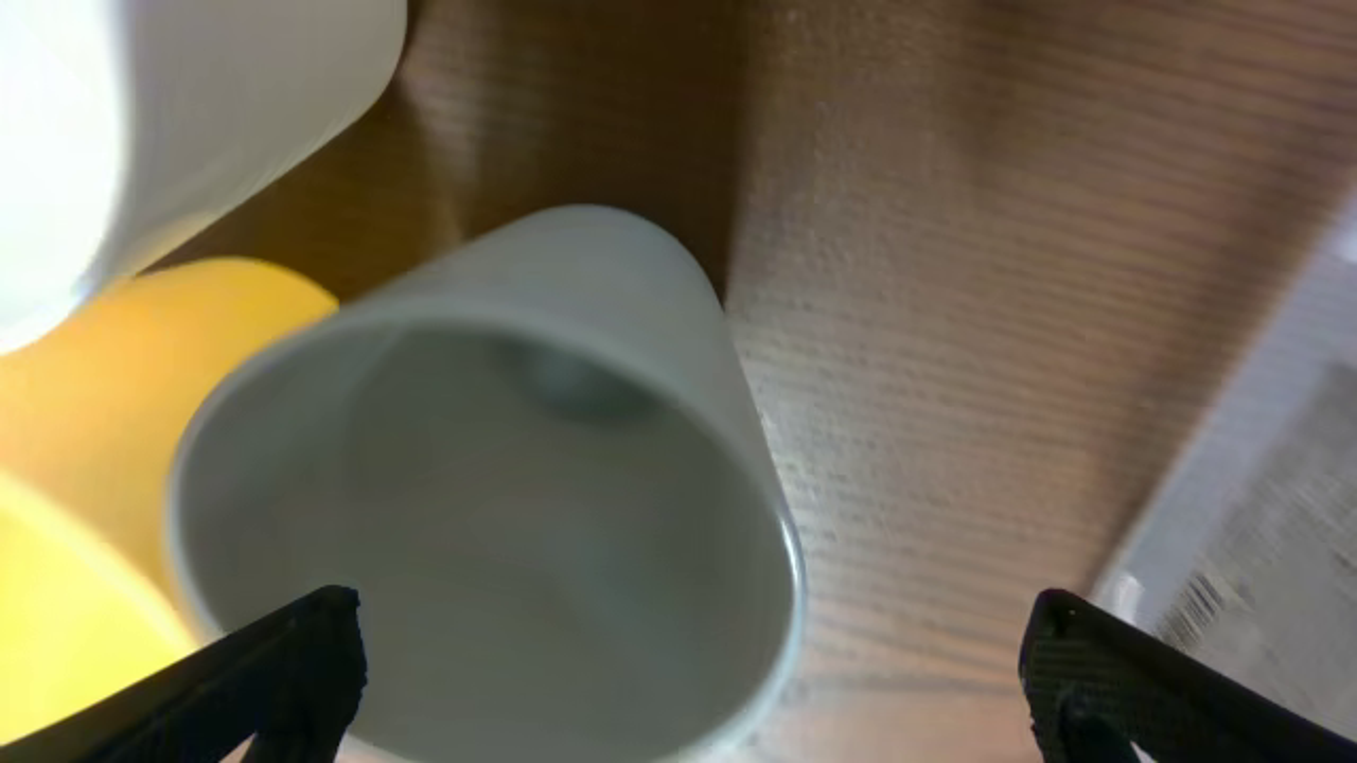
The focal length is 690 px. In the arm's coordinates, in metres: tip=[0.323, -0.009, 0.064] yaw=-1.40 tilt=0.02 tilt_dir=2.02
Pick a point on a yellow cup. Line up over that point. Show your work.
Yellow cup: pixel (107, 384)
Going straight down, the gripper lands at: (687, 385)
Gap right in the picture ≈ -0.087 m
Gap up in the picture ≈ 0.026 m
Picture right, in the arm's axes = (cos(yaw), sin(yaw)) = (cos(-1.40), sin(-1.40)) = (0.170, -0.985)
Picture up, in the arm's axes = (-sin(yaw), cos(yaw)) = (0.985, 0.170)
Move = gap right × picture right + gap up × picture up = -0.087 × (0.170, -0.985) + 0.026 × (0.985, 0.170) = (0.011, 0.090) m
New position = tip + move = (0.323, -0.009) + (0.011, 0.090) = (0.334, 0.081) m
Length of the move = √(0.011² + 0.090²) = 0.091 m
Lined up to begin with (within 0.02 m)? 0.091 ≥ 0.02, so no
